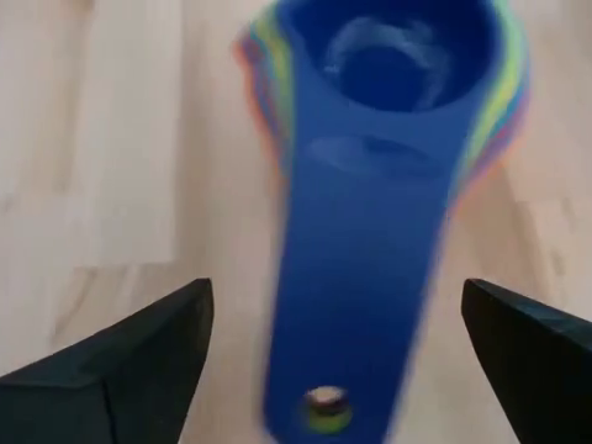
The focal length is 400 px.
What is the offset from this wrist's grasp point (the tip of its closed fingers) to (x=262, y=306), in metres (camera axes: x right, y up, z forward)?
(-0.026, -0.012, 0.039)

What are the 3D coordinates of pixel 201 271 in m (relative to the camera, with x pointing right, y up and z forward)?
(-0.036, -0.019, 0.153)

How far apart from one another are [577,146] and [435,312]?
3.76 inches

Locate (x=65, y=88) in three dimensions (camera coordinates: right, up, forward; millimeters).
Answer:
(-104, 61, 183)

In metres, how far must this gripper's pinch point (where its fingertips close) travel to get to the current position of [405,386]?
0.053

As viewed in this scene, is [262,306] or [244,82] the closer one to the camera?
[262,306]

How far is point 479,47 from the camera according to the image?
0.329 ft

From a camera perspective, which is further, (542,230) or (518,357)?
(542,230)

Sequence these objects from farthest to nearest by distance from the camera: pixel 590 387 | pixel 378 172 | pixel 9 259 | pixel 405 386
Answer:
pixel 9 259 → pixel 405 386 → pixel 378 172 → pixel 590 387

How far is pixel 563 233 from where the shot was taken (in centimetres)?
15.1

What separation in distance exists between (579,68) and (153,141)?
0.629 ft

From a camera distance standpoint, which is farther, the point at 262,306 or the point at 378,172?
the point at 262,306

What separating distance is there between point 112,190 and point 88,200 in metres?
0.010

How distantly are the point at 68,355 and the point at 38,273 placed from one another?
10.9 centimetres

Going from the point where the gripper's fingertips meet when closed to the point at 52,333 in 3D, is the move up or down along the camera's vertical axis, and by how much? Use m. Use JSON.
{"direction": "down", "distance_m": 0.022}

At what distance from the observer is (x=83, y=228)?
16.0 centimetres

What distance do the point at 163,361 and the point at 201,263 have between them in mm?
79

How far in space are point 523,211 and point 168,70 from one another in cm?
16.4

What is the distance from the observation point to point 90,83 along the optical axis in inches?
7.21

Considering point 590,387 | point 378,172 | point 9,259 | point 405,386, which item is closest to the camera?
point 590,387

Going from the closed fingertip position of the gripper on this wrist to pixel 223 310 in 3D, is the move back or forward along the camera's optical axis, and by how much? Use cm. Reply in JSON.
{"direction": "forward", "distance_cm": 3.9}

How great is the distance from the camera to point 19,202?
0.542 ft

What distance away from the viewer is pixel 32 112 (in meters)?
0.179

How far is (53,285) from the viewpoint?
0.503ft

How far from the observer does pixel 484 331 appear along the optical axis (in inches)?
3.72

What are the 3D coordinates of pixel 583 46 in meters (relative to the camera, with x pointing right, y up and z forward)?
(0.133, 0.081, 0.179)

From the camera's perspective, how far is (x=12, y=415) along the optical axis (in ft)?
0.141
